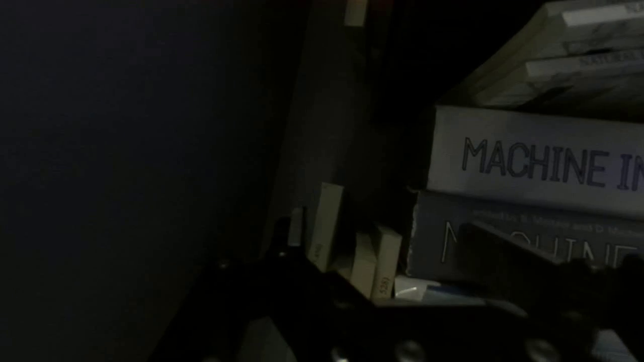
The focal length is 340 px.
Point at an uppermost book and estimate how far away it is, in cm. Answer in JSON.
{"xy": [551, 161], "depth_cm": 15.0}
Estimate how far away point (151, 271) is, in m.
0.137
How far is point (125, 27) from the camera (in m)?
0.098
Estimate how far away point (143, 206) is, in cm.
12.3
